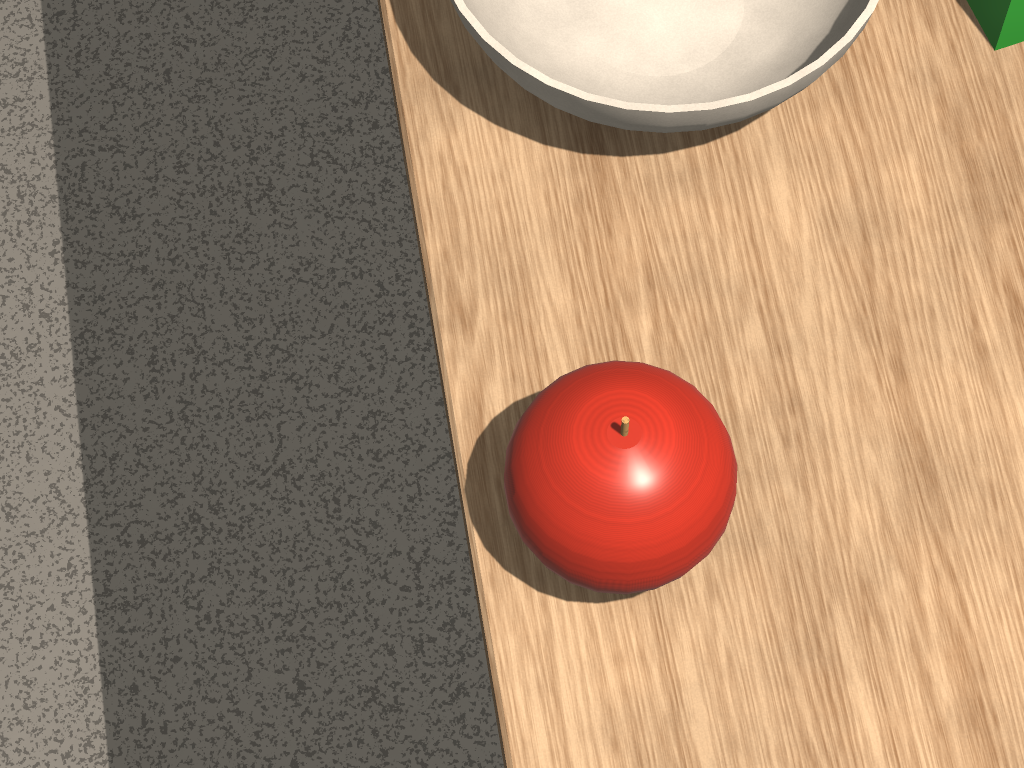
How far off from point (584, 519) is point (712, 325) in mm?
130

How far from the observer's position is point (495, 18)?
0.877 metres

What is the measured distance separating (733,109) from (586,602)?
0.184 meters

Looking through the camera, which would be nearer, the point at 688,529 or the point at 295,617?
the point at 688,529

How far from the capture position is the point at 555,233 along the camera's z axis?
0.860 m

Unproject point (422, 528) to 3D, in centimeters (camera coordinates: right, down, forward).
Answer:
(-7.1, 11.4, 180.3)

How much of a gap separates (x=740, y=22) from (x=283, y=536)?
38.60 inches

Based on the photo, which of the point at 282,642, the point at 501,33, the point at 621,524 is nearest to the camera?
the point at 621,524

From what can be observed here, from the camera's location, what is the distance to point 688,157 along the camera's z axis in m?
0.874

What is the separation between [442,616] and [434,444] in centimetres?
14.6

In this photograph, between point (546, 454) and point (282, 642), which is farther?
point (282, 642)

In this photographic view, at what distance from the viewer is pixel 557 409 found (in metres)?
0.755

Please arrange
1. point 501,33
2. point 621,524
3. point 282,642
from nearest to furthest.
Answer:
1. point 621,524
2. point 501,33
3. point 282,642

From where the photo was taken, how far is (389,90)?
1.979 metres

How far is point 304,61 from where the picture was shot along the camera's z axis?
1.992m

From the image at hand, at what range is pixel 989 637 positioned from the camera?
79.0cm

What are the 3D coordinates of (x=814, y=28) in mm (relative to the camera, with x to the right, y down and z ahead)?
(116, -137, 877)

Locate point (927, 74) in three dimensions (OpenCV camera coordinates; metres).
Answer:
(0.162, -0.121, 0.890)

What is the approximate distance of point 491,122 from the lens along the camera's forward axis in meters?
0.881

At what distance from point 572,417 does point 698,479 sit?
1.81 inches

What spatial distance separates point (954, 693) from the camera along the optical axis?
0.782 m

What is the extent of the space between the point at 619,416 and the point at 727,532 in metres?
0.085

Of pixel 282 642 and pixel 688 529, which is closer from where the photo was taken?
pixel 688 529
